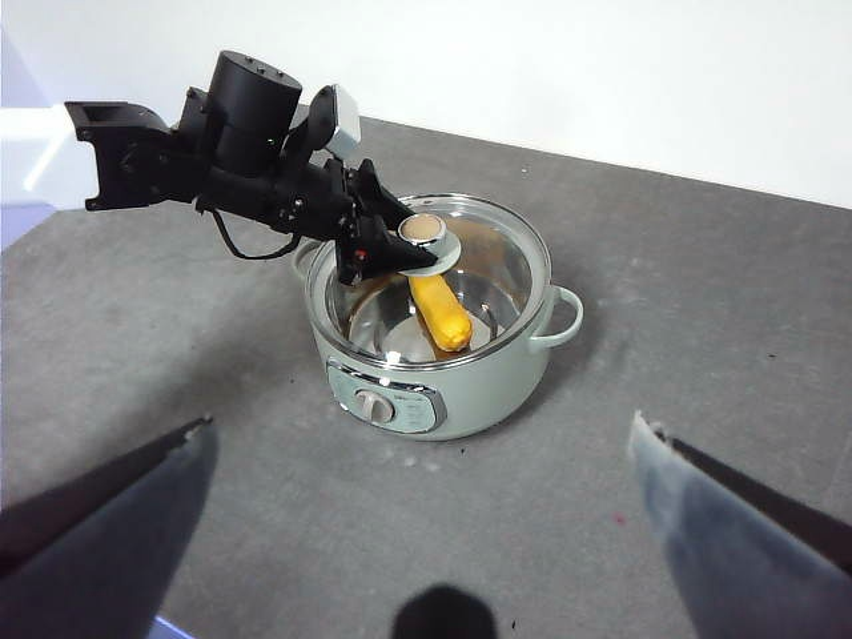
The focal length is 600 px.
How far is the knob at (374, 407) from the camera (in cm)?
56.8
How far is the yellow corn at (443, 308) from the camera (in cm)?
60.0
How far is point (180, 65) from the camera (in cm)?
112.4
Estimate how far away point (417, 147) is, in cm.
95.4
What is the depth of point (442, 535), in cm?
54.5
